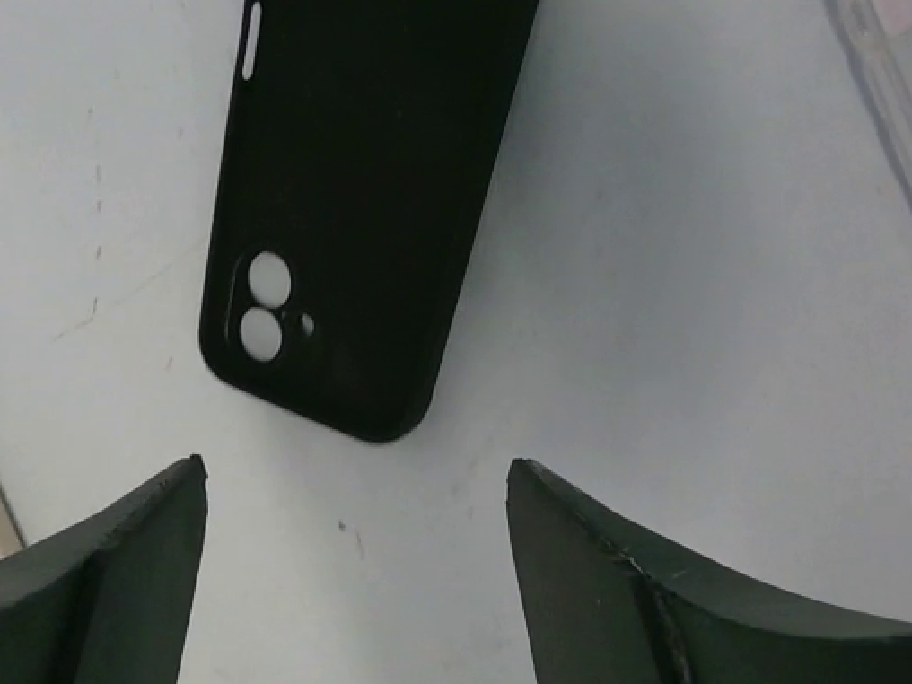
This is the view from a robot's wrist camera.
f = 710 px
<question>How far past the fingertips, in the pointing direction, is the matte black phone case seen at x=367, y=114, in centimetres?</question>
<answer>9.1 cm</answer>
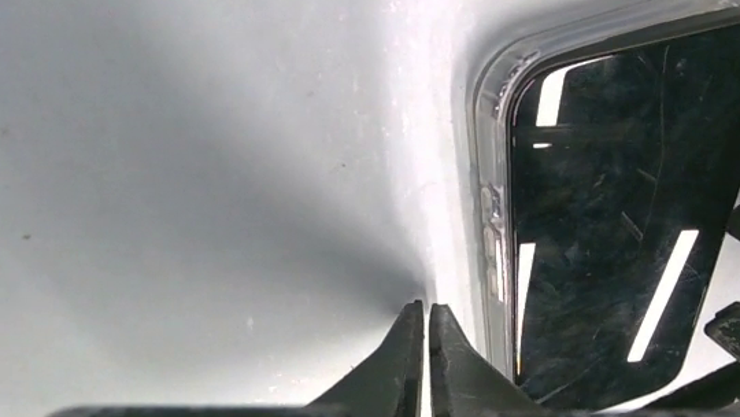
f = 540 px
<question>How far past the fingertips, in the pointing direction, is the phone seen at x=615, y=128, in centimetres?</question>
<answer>2.4 cm</answer>
